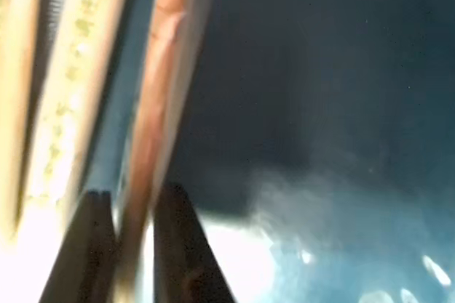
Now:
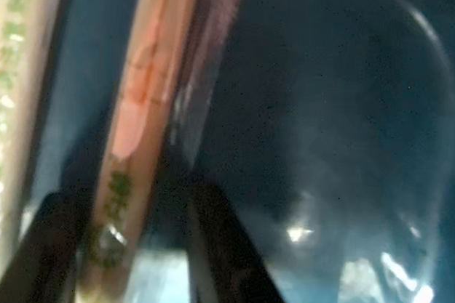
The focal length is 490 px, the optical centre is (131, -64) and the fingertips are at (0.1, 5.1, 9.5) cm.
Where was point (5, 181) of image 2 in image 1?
[77, 123]
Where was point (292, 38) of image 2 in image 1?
[344, 0]
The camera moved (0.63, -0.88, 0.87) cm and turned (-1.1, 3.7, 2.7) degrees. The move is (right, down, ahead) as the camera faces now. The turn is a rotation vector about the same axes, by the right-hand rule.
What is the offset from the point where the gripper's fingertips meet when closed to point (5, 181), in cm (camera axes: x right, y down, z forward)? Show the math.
Match in image 1: (77, 123)
Lens distortion: small
Corrected for the turn = (77, 123) rotated by (1.1, -3.7, -2.7) degrees = (54, 117)
Parallax in y = 117 - 181 = -64 px
Pixels from centre = 117 - (-64) = 181 px
Depth = (focal length * move down - pixels from centre * move ahead) / parallax = (490 * (-0.88) - 181 * 0.87) / (-64) = (-431.2 - 157.47) / (-64) = -588.67 / (-64) = 9.2 cm
Right of the camera: about -2.4 cm
Down from the camera: about 4.3 cm
Offset = (right, down, depth) - fingertips = (-2.4, 4.3, 9.2) - (0.1, 5.1, 9.5) = (-2.5, -0.8, -0.3) cm
Between the fingers? maybe
